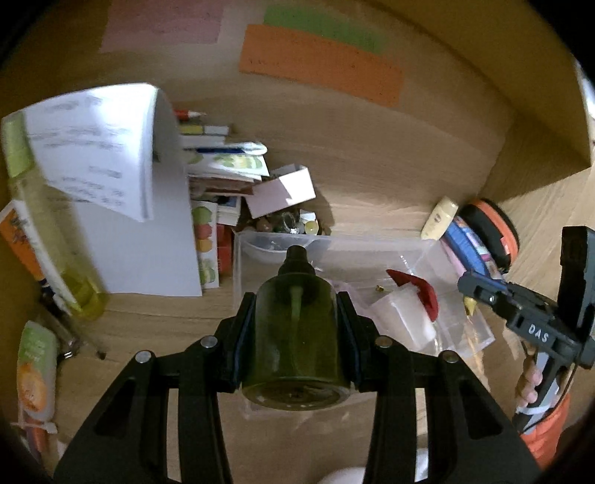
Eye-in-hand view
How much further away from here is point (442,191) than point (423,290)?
171 millimeters.

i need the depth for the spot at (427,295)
202 millimeters.

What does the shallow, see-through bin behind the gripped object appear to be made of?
It appears to be made of clear plastic.

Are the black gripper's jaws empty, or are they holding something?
Holding something

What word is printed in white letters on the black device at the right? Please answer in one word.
DAS

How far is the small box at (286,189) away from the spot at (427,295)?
182 millimeters.

